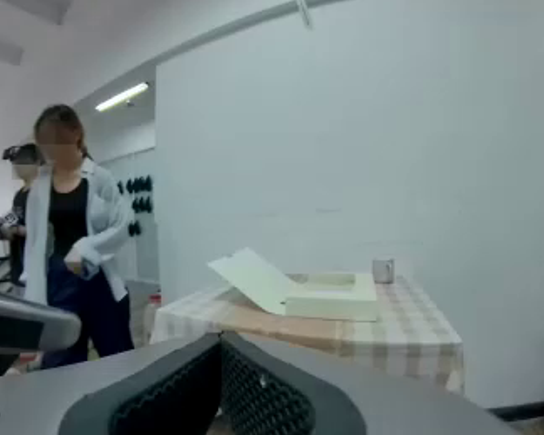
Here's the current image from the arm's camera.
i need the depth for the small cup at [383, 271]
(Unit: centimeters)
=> About 94.6 centimeters from the camera.
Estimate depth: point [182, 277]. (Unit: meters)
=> 1.398 meters from the camera.
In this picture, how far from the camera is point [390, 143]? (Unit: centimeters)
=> It's roughly 105.3 centimeters from the lens.
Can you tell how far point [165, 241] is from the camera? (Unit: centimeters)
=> 144.1 centimeters, roughly.
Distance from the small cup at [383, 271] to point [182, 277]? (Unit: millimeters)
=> About 1054 millimeters apart.
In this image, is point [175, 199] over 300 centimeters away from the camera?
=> Nope
